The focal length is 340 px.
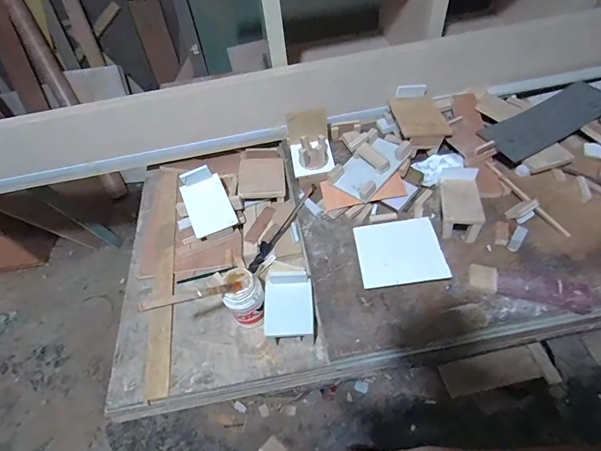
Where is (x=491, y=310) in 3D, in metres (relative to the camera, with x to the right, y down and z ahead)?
(0.354, 0.159, 0.631)

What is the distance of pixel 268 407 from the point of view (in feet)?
4.324

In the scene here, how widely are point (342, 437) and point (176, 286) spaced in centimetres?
93.5

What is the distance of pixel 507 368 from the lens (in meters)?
1.290

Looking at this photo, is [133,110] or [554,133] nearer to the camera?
[554,133]

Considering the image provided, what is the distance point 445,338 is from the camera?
631 millimetres

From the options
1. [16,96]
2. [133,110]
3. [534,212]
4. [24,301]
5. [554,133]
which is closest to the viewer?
[534,212]

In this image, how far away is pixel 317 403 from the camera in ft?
4.321

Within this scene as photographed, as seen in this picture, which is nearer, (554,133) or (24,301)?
(554,133)

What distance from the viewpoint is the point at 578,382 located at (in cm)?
126.4

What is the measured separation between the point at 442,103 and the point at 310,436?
4.079 ft

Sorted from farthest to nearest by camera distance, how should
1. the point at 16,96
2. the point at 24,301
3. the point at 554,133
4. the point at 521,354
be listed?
the point at 16,96 > the point at 24,301 > the point at 521,354 > the point at 554,133

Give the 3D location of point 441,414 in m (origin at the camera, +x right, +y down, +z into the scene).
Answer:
(0.525, 0.706, 1.267)

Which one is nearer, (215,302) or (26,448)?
(215,302)

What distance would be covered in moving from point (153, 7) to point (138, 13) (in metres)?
0.108

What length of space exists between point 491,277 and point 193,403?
623 millimetres

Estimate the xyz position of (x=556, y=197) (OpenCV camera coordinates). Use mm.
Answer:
(579, -64, 771)

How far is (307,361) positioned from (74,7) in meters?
2.279

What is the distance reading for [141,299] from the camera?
2.481ft

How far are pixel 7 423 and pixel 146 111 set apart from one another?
4.639ft

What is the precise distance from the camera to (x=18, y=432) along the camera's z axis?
1354 millimetres

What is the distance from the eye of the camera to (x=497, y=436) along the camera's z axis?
4.106 feet

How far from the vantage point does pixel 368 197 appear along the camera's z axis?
0.784 meters
